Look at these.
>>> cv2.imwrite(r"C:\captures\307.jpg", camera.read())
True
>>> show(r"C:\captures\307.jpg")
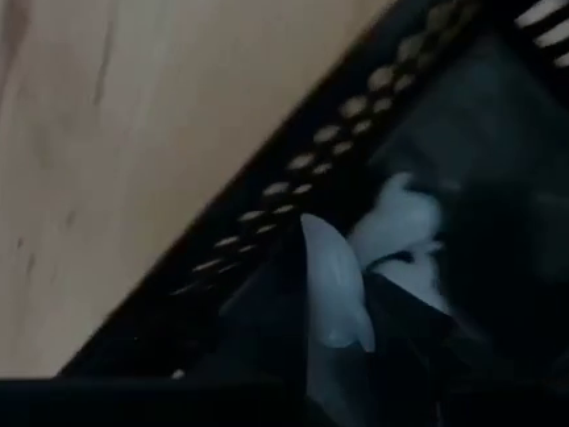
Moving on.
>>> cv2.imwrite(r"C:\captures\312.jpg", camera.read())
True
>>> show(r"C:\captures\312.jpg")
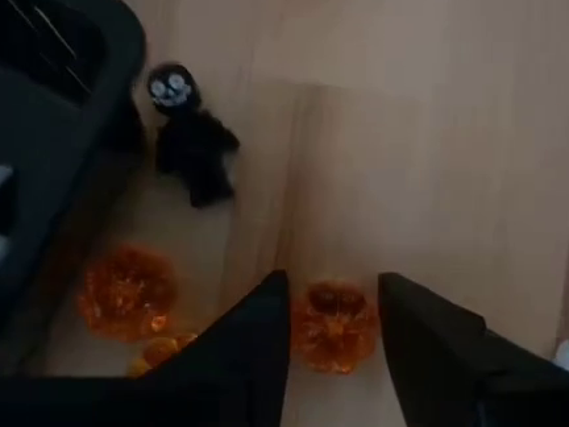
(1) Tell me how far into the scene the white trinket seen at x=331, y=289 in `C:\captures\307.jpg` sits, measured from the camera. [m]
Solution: Approximately 0.098 m
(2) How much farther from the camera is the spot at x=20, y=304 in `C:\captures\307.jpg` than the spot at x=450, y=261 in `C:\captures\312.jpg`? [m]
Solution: 0.021 m
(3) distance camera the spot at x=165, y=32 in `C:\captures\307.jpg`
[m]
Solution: Approximately 0.117 m
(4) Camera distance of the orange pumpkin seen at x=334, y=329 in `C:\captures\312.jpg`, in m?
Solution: Approximately 0.110 m
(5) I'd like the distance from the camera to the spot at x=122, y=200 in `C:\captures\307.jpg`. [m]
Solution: Approximately 0.125 m
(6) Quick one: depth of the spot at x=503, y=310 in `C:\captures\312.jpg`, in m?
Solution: Approximately 0.112 m
